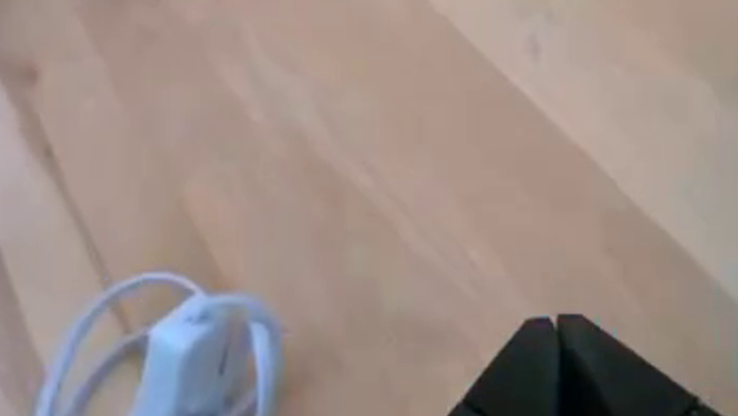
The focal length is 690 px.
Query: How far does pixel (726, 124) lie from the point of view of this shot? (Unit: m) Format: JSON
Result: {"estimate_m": 0.217}
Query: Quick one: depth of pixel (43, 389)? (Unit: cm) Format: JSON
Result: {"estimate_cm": 32.7}
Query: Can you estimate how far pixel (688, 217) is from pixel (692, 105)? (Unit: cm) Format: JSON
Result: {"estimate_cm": 4.1}
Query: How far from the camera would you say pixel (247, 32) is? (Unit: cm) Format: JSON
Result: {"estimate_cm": 34.5}
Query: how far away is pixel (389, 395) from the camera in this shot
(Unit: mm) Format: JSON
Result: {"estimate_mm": 244}
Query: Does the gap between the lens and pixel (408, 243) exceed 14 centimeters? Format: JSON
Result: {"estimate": true}
